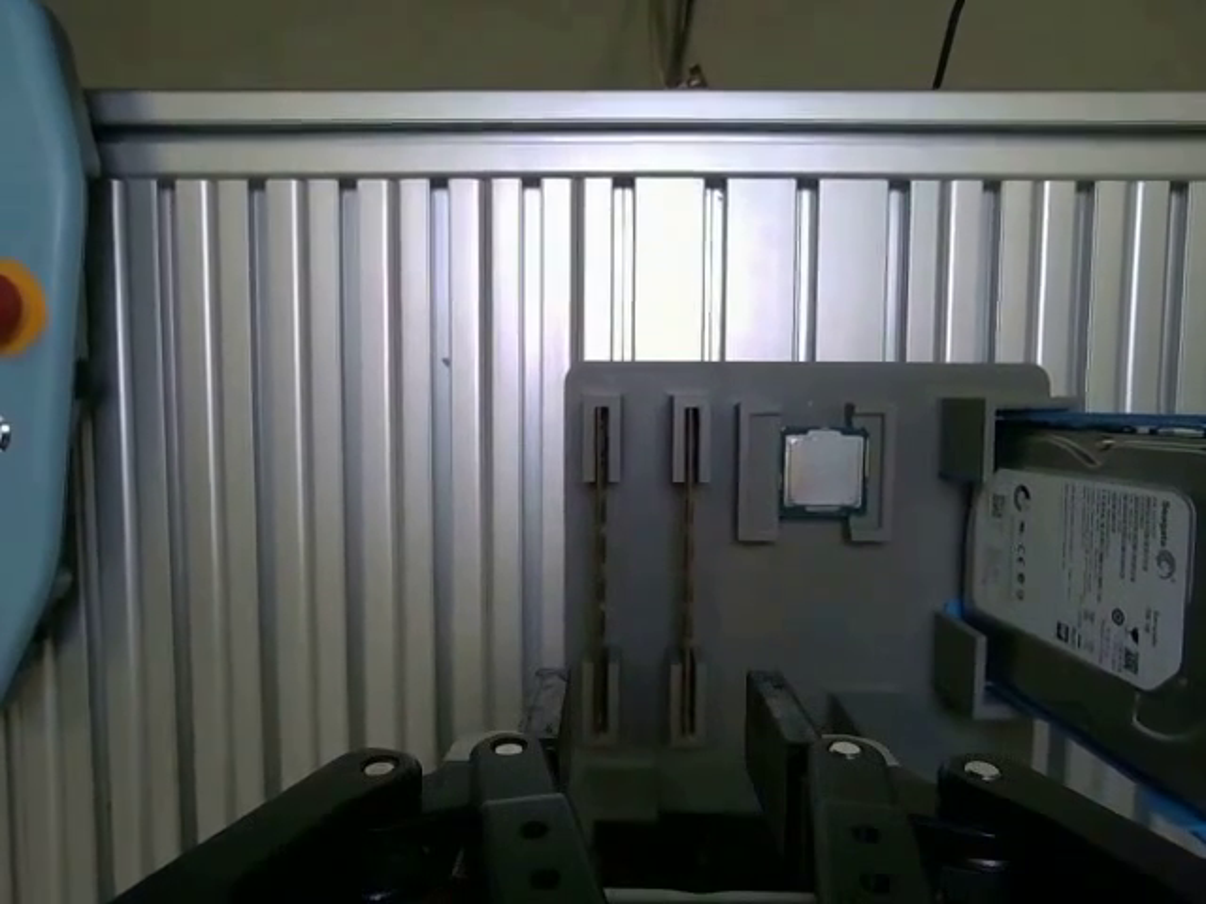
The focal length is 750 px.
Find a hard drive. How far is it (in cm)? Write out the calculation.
Pixel: (1086, 588)
Edges: (1086, 415), (1086, 739)
Span in the image = 739 - 415 = 324 px
True span ≈ 10.5 cm
Distance from the camera = focal length × true span / span in the image = 750 × 10.5 / 324 = 24.3 cm
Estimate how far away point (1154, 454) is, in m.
0.209
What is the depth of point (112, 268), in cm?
32.4
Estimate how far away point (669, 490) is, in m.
0.316
